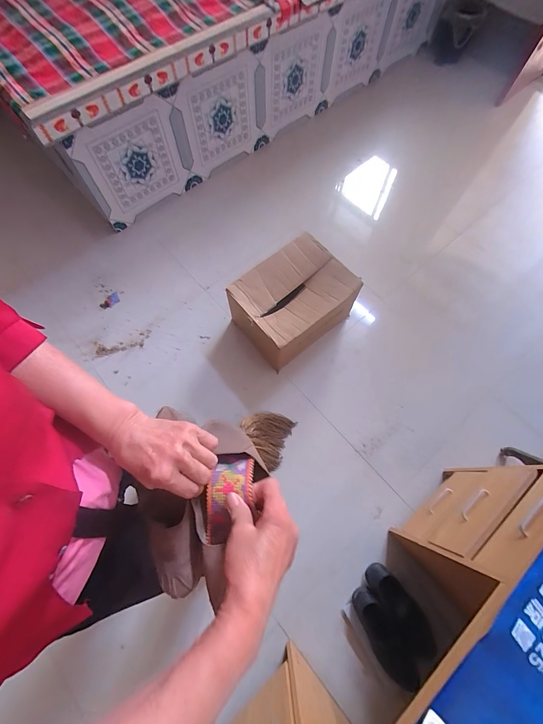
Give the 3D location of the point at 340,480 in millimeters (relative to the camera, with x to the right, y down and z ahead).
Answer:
(259, 445, 1156)

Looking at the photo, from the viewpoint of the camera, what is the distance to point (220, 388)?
1.256 m

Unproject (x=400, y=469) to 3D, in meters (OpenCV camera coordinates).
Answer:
(0.484, 0.406, 1.156)

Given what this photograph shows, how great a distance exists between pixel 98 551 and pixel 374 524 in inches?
39.06

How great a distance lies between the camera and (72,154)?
3.666ft

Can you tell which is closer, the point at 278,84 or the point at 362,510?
the point at 362,510

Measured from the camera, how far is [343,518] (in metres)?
1.113

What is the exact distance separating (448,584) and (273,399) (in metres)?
0.789

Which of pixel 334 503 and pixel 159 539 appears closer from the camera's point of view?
pixel 159 539

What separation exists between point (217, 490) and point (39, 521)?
0.589 ft

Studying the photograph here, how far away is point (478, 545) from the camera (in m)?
0.685

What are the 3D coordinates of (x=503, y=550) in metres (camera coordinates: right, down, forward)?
(0.471, 0.384, 0.624)

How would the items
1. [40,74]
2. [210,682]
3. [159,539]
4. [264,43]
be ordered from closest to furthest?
[210,682] < [159,539] < [40,74] < [264,43]

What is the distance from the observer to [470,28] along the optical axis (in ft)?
4.788

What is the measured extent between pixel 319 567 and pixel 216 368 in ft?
2.725

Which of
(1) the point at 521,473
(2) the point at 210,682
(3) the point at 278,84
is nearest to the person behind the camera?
(2) the point at 210,682

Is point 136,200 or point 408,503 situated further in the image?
point 136,200

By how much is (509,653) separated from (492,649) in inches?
0.89

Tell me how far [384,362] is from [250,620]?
120.9 centimetres

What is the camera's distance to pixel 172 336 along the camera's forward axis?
1.344 m

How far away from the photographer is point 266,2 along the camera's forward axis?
3.670ft

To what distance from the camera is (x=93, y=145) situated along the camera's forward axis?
1.131m

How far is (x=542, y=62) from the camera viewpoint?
4.803 feet
